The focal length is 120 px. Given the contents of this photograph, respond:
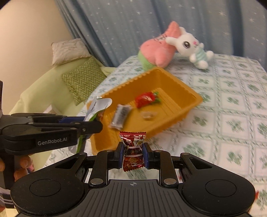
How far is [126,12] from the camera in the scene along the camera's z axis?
693 mm

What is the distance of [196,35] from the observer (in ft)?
1.818

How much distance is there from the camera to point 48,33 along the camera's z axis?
3.351 ft

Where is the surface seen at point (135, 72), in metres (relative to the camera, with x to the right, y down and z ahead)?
(0.010, -0.199, 0.561)

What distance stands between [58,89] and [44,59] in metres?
0.487

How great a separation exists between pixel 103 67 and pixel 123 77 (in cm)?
82.2

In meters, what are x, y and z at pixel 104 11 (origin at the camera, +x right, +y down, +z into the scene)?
(-0.250, -0.917, 0.792)

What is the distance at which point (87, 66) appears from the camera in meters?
1.156

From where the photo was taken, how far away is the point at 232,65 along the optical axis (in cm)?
38.6

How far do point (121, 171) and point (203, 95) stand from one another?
0.311m

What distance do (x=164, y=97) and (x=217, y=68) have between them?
27.9cm

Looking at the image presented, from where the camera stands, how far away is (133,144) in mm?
135

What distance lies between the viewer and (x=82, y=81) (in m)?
1.139

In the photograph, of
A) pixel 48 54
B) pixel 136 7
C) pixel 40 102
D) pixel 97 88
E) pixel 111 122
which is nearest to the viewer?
pixel 111 122

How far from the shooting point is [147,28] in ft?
2.378

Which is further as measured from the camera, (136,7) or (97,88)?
(136,7)

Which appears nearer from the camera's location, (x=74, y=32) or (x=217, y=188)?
(x=217, y=188)
